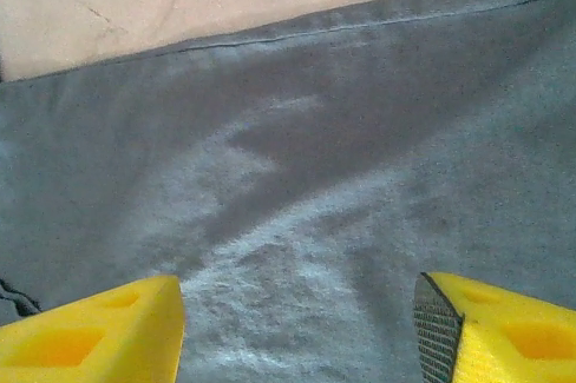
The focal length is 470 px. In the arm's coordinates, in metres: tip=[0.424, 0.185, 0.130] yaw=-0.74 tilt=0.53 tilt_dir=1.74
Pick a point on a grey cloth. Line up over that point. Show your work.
Grey cloth: pixel (478, 131)
Where the gripper would land: (411, 172)
Offset right in the image ≈ 0.026 m
Offset up in the image ≈ 0.019 m
Image right, in the arm's axes = (cos(yaw), sin(yaw)) = (cos(-0.74), sin(-0.74)) = (0.738, -0.674)
Image up, in the arm's axes = (-sin(yaw), cos(yaw)) = (0.674, 0.738)
Move = offset right × image right + offset up × image up = 0.026 × (0.738, -0.674) + 0.019 × (0.674, 0.738) = (0.032, -0.004) m
Target = tip + move = (0.424, 0.185) + (0.032, -0.004) = (0.456, 0.181) m
Distance to move = √(0.032² + (-0.004)²) = 0.032 m
Lined up before moving (within 0.02 m)? 0.032 ≥ 0.02, so no
